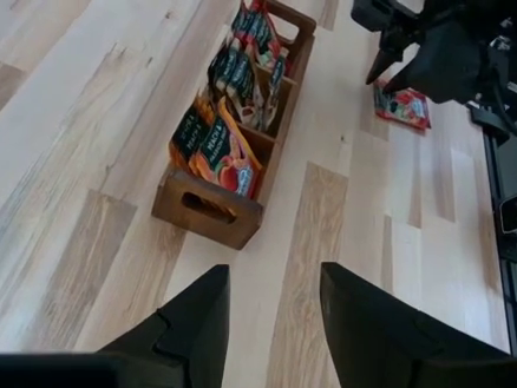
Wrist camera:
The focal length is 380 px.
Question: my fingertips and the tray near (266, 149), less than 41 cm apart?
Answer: Yes.

